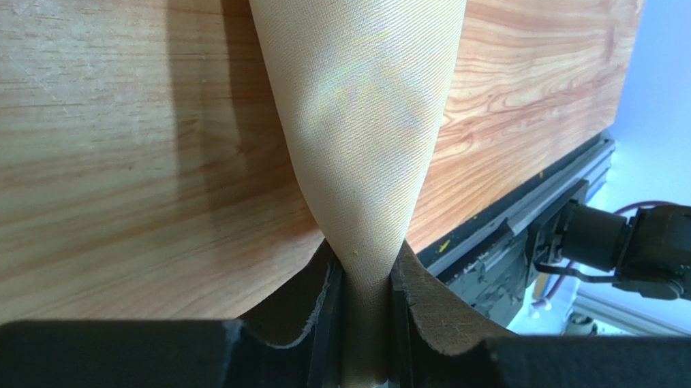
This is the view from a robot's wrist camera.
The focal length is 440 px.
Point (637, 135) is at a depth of 26.6in.
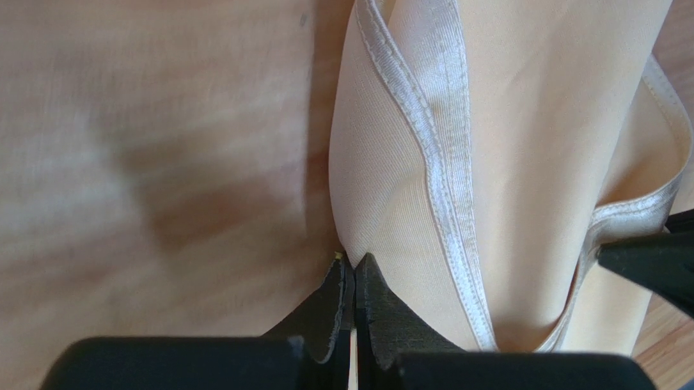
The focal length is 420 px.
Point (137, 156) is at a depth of 4.6in.
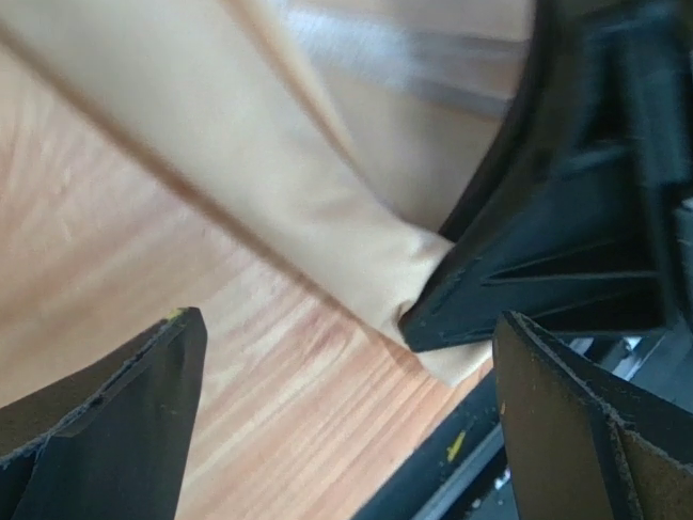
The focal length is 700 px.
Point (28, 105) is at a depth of 6.9in.
